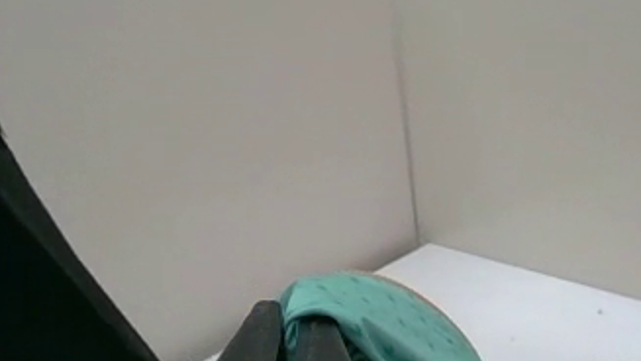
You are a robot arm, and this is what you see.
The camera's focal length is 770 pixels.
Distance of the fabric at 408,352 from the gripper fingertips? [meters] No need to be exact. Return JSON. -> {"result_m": 0.02}
